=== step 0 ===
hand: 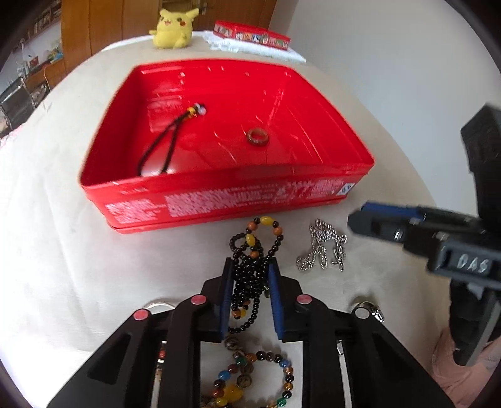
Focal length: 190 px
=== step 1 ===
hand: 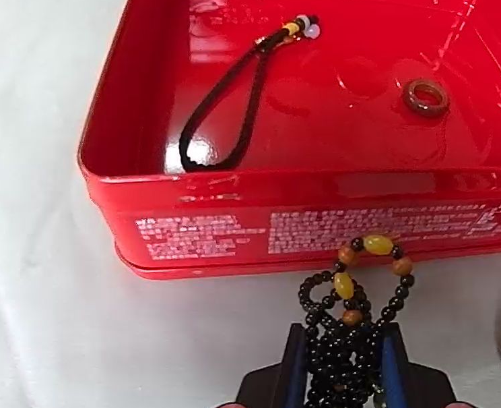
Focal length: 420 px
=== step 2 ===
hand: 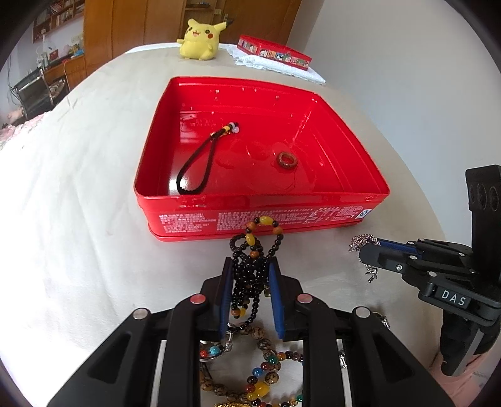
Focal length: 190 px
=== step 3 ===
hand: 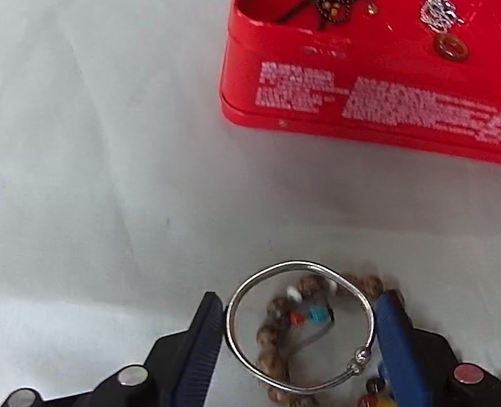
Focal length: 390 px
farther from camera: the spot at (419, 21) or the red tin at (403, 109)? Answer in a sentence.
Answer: When the spot at (419, 21) and the red tin at (403, 109) are compared by camera distance, the farther is the spot at (419, 21).
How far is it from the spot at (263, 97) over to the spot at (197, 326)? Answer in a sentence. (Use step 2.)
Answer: Measured in 3D, the distance from the spot at (263, 97) to the spot at (197, 326) is 32.7 cm.
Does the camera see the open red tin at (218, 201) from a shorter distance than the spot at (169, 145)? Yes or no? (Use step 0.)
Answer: yes
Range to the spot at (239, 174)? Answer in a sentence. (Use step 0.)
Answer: The distance between the lens and the spot at (239, 174) is 11.8 cm.
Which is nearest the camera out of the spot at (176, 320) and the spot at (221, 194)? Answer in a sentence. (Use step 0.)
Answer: Looking at the spot at (176, 320) and the spot at (221, 194), what sits nearer the lens is the spot at (176, 320).
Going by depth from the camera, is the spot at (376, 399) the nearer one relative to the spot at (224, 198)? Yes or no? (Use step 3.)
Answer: yes
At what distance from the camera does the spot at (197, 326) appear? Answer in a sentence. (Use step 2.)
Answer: In camera coordinates, the spot at (197, 326) has a depth of 6.3 cm.
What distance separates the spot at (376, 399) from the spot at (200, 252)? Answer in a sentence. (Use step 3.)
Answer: The actual distance between the spot at (376, 399) and the spot at (200, 252) is close to 9.7 cm.
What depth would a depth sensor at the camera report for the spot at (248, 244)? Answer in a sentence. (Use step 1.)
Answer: Measured from the camera, the spot at (248, 244) is 14.8 cm away.
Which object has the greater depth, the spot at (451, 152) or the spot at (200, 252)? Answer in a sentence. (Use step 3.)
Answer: From the camera's viewpoint, the farther of the spot at (451, 152) and the spot at (200, 252) is the spot at (451, 152).
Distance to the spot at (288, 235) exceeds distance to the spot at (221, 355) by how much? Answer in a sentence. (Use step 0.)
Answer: Depth-wise, the spot at (288, 235) exceeds the spot at (221, 355) by 6.2 cm.
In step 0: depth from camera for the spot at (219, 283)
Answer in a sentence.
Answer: From the lens, the spot at (219, 283) is about 9.4 cm away.
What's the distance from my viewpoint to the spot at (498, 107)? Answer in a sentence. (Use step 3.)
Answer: The camera sees the spot at (498, 107) at a depth of 17.1 cm.
